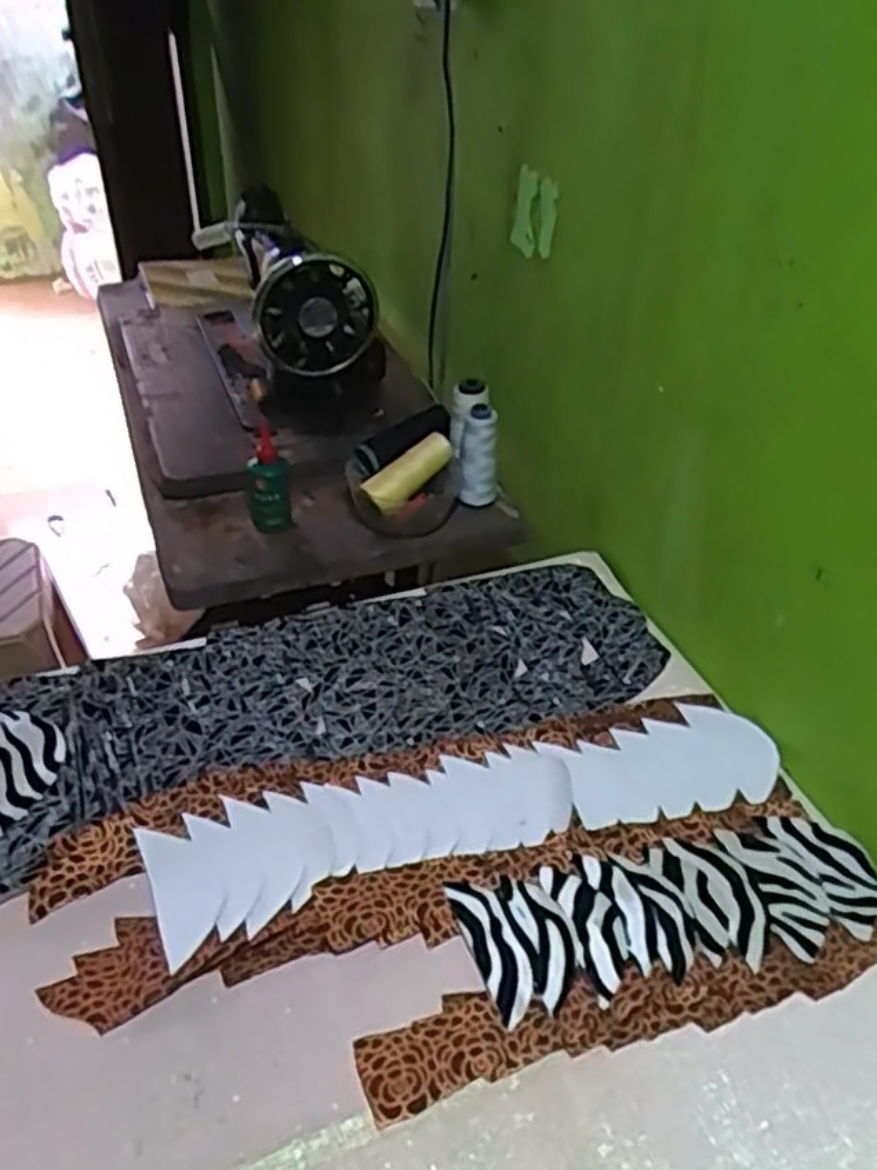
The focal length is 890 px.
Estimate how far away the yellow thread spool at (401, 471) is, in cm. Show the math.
Edge pixels: (371, 501), (450, 444)
Real span ≈ 10.4 cm
Span in pixels = √((450 − 371)² + (501 − 444)²) = 97 px
Depth = focal length × real span / span in pixels = 890 × 10.4 / 97 = 95.4 cm
